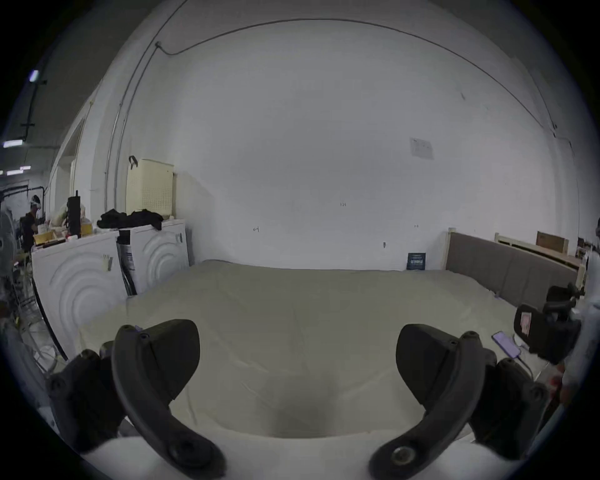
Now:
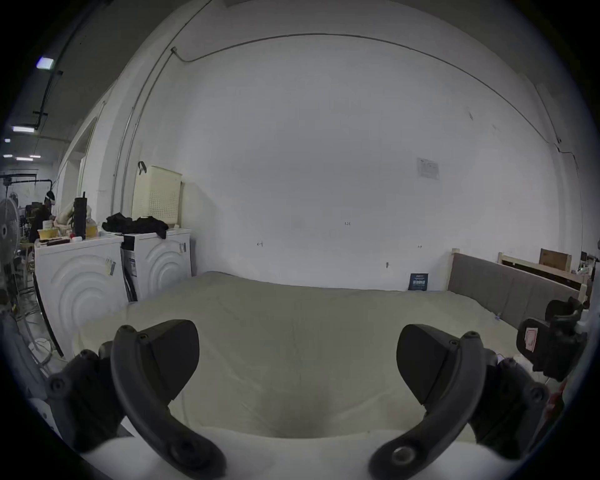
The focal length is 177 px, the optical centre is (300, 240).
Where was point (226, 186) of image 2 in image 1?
[219, 173]
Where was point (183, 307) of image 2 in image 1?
[182, 296]
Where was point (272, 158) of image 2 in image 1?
[264, 142]
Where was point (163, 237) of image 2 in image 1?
[159, 229]
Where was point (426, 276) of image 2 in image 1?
[423, 255]
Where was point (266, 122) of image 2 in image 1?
[256, 107]
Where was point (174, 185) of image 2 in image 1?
[166, 176]
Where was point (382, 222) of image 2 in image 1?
[377, 202]
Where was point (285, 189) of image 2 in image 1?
[279, 173]
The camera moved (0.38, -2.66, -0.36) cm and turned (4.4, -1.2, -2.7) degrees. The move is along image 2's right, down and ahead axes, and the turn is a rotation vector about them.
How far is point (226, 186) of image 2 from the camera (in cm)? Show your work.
Same point in image 1: (219, 173)
Lens distortion: too large to triangulate
Depth by eye ≈ 133.2 cm
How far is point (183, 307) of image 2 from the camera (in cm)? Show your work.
Same point in image 1: (182, 296)
Lens distortion: too large to triangulate
Depth by eye ≈ 71.0 cm
